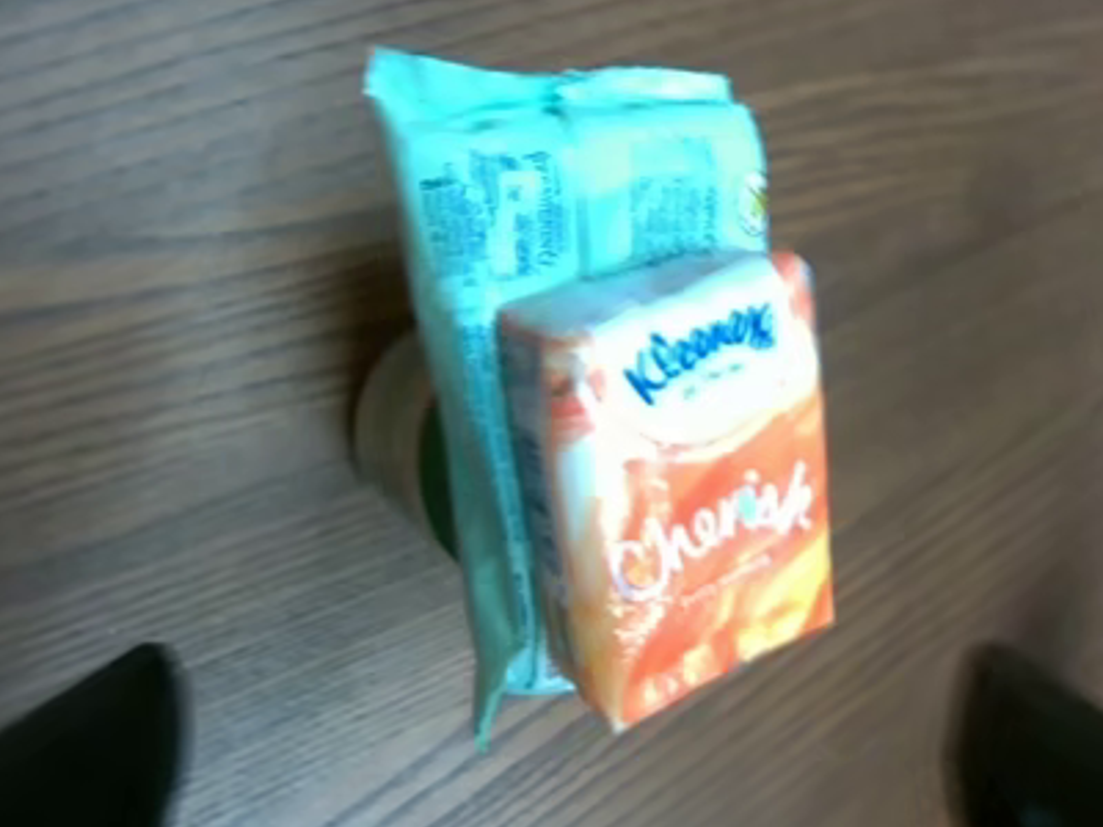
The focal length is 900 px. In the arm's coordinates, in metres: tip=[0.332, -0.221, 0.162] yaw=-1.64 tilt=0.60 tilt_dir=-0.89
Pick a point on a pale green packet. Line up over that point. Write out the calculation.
Pale green packet: at (580, 172)
Going straight down, the gripper lands at: (271, 463)
Offset right in the picture ~ 0.034 m
Offset up in the picture ~ 0.067 m
Picture right, in the arm's axes = (cos(yaw), sin(yaw)) = (cos(-1.64), sin(-1.64)) = (-0.069, -0.998)
Picture up, in the arm's axes = (-sin(yaw), cos(yaw)) = (0.998, -0.069)
Move = offset right * picture right + offset up * picture up = 0.034 * (-0.069, -0.998) + 0.067 * (0.998, -0.069) = (0.065, -0.039) m
Target = tip + move = (0.332, -0.221) + (0.065, -0.039) = (0.397, -0.260) m
Length of the move = sqrt(0.065**2 + (-0.039)**2) = 0.076 m
Already lined up (within 0.02 m)? 0.076 >= 0.02, so no
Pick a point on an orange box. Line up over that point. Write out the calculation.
Orange box: at (657, 356)
Going straight down, the gripper lands at: (271, 463)
Offset right in the picture ~ 0.038 m
Offset up in the picture ~ 0.035 m
Picture right, in the arm's axes = (cos(yaw), sin(yaw)) = (cos(-1.64), sin(-1.64)) = (-0.069, -0.998)
Picture up, in the arm's axes = (-sin(yaw), cos(yaw)) = (0.998, -0.069)
Move = offset right * picture right + offset up * picture up = 0.038 * (-0.069, -0.998) + 0.035 * (0.998, -0.069) = (0.032, -0.040) m
Target = tip + move = (0.332, -0.221) + (0.032, -0.040) = (0.364, -0.261) m
Length of the move = sqrt(0.032**2 + (-0.040)**2) = 0.051 m
Already lined up (within 0.02 m)? 0.051 >= 0.02, so no
